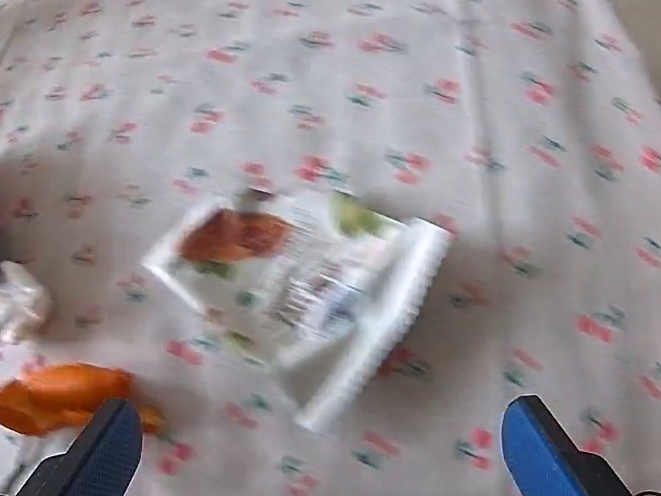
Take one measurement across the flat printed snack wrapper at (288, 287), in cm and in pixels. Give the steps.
Actual size ≈ 7.3 cm
Edges: (229, 347), (368, 207)
Apparent size = √((368 - 229)² + (347 - 207)²) = 197 px
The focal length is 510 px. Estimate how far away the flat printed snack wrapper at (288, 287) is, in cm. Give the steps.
Distance = focal length · actual size / apparent size = 510 · 7.3 / 197 = 18.9 cm
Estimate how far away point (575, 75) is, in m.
0.214
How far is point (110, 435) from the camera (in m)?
0.093
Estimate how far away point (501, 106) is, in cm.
20.8
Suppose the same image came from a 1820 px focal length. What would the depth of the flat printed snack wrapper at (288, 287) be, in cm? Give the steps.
Distance = focal length · actual size / apparent size = 1820 · 7.3 / 197 = 67.4 cm
